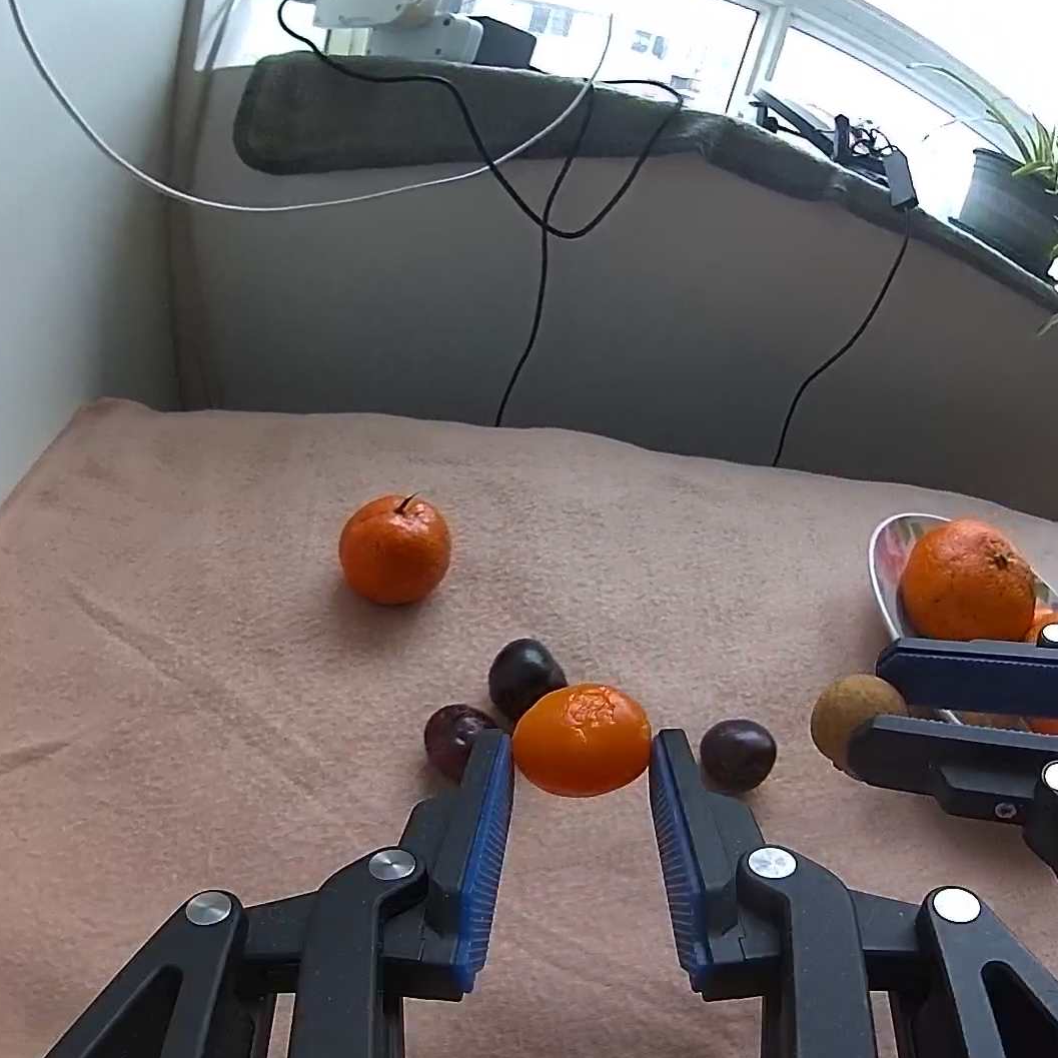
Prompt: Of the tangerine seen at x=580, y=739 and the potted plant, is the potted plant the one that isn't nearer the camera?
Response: yes

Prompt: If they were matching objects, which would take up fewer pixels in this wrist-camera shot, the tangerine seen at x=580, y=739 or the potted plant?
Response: the potted plant

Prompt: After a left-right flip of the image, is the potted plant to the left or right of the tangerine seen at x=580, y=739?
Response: left

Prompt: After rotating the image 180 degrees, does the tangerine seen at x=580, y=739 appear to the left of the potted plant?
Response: no

